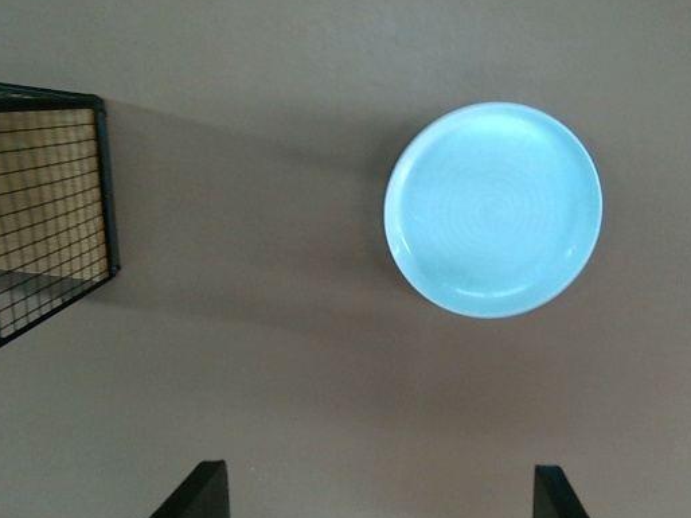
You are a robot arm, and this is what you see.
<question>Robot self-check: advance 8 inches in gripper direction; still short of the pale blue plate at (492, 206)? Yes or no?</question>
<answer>yes</answer>
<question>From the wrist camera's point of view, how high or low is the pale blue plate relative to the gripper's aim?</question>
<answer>up 3.8 inches</answer>
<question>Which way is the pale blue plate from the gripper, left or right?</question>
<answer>right</answer>
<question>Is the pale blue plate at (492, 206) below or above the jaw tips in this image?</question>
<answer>above</answer>
